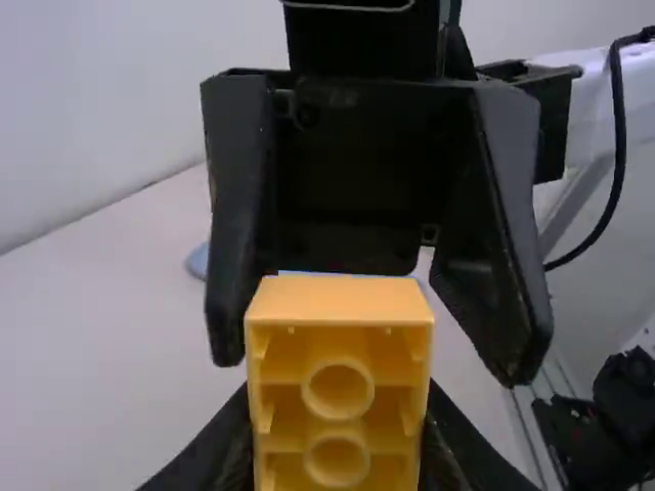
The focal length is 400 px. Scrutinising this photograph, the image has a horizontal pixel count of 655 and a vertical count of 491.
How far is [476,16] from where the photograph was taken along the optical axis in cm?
79.7

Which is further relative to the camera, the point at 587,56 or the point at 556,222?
the point at 556,222

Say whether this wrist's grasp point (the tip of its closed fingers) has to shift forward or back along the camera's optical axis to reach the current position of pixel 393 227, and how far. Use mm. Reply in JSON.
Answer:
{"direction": "forward", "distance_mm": 46}

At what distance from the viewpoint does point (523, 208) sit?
0.285 ft

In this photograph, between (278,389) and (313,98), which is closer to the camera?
(278,389)

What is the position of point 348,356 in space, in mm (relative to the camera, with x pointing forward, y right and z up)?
(68, 2, -18)

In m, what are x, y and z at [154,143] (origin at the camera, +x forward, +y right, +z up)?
(0.709, -0.325, 0.189)

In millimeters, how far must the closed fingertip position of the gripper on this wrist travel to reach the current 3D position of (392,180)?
72

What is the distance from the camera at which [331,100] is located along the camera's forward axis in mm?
123

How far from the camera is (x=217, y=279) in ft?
0.230

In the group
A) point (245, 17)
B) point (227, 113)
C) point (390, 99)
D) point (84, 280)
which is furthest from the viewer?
point (245, 17)

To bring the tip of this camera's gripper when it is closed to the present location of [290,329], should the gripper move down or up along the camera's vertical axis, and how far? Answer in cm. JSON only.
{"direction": "up", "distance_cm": 2.1}

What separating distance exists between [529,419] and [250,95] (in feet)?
1.877

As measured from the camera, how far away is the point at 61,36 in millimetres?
448

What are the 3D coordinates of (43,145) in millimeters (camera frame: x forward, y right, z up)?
(478, -354, 126)

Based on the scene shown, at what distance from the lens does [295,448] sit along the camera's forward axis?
7.1 cm

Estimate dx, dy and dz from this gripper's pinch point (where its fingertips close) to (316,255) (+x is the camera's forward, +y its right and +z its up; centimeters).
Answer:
(5.3, -0.8, 3.2)

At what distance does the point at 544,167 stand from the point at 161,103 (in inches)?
25.81

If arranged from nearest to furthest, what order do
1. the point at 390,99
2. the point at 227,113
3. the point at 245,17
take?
the point at 227,113 → the point at 390,99 → the point at 245,17

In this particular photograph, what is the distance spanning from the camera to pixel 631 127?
22.8cm

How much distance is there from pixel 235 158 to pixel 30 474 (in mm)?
337

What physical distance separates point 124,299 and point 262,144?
448mm

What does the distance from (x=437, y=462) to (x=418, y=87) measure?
0.332ft

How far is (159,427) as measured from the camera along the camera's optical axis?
0.355 metres

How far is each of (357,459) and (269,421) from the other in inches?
0.69

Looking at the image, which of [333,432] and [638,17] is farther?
[638,17]

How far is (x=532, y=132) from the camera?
103mm
